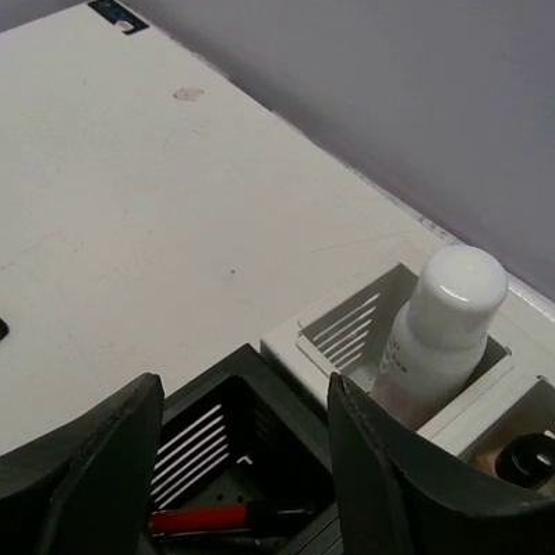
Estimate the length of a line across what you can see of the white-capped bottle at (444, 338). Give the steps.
Real size ≈ 4.1 cm
Edges: (399, 314), (480, 358)
Apparent size = √((480 − 399)² + (358 − 314)²) = 92 px
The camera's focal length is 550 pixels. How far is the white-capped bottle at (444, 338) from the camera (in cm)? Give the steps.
Distance from the camera = focal length × real size / apparent size = 550 × 4.1 / 92 = 24.5 cm
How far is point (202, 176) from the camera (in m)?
0.534
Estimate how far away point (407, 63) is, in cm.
44.3
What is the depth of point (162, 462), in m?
0.269
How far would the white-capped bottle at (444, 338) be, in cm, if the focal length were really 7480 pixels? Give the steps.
Distance from the camera = focal length × real size / apparent size = 7480 × 4.1 / 92 = 333.3 cm
